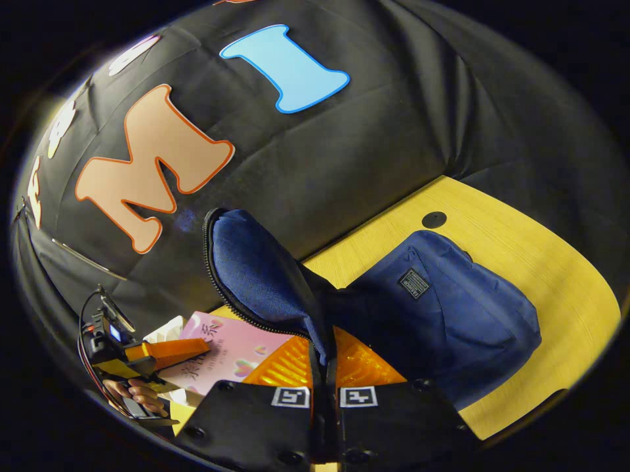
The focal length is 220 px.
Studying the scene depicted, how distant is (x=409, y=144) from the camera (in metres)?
0.356

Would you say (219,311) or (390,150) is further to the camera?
(219,311)

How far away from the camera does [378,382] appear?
0.070 metres

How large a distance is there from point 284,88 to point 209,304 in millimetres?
664

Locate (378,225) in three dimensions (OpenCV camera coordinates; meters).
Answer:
(0.143, -0.026, 0.449)

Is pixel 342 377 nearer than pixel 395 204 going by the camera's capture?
Yes

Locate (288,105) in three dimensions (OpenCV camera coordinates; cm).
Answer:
(-4.8, -25.1, 28.5)

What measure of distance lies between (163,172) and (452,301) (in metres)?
0.513

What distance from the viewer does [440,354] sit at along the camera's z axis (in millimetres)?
166

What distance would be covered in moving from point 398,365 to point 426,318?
7.4 cm

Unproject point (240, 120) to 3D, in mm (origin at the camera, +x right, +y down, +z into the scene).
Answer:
(-129, -223, 287)

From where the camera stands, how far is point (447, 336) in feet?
0.586

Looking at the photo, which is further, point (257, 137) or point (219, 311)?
point (219, 311)

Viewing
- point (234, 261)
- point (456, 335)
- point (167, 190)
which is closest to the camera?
point (234, 261)

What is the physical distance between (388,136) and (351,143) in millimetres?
79

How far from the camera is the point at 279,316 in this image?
0.103 metres

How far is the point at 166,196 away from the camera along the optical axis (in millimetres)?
326

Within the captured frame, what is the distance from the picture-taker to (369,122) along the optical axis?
12.63 inches

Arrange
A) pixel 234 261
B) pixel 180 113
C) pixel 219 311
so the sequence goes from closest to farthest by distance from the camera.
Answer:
pixel 234 261 < pixel 180 113 < pixel 219 311

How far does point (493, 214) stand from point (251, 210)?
46.6cm

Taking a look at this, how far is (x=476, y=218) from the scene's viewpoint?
0.968ft

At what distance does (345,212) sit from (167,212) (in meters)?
0.382

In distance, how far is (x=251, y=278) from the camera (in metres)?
0.105
